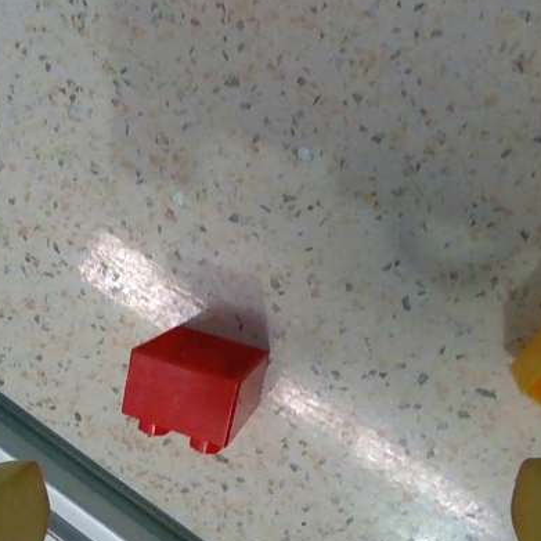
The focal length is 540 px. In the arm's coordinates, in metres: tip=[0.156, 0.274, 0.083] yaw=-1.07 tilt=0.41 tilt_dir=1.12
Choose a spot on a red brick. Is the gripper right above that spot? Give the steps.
Red brick: at (194, 385)
Going straight down, the gripper lands at: (337, 373)
Gap right in the image ≈ -0.033 m
Gap up in the image ≈ 0.003 m
Image right, in the arm's axes = (cos(yaw), sin(yaw)) = (cos(-1.07), sin(-1.07)) = (0.480, -0.877)
Image up, in the arm's axes = (-sin(yaw), cos(yaw)) = (0.877, 0.480)
Move = gap right × image right + gap up × image up = -0.033 × (0.480, -0.877) + 0.003 × (0.877, 0.480) = (-0.013, 0.030) m
New position = tip + move = (0.156, 0.274) + (-0.013, 0.030) = (0.143, 0.304) m
Length of the move = √((-0.013)² + 0.030²) = 0.033 m
Lined up (within 0.02 m)? 0.033 ≥ 0.02, so no
